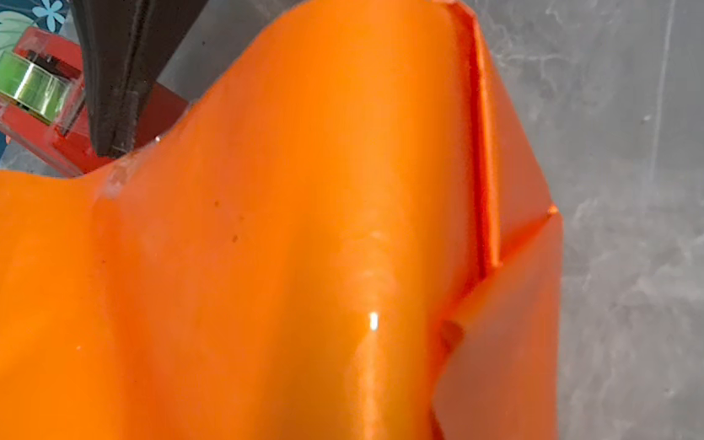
Of the paper ridge near x=228, y=324 and the spot at pixel x=163, y=18, the camera is farther from the spot at pixel x=163, y=18.
Of the spot at pixel x=103, y=47 and the spot at pixel x=261, y=351, the one in front from the camera's view is the spot at pixel x=261, y=351.
The depth of the spot at pixel x=39, y=286 exceeds that of the spot at pixel x=93, y=434 by 2.8 centimeters.
The spot at pixel x=674, y=302 lies at roughly 13.4 centimeters from the camera.
From the viewpoint of this photo, the spot at pixel x=215, y=327 is 8.8 centimeters away.
Going straight from the spot at pixel x=93, y=434 to the paper ridge near x=228, y=324 covers 4.8 centimeters.
Straight-line distance, the spot at pixel x=261, y=351 to the spot at pixel x=103, y=47: 13.5 centimeters.
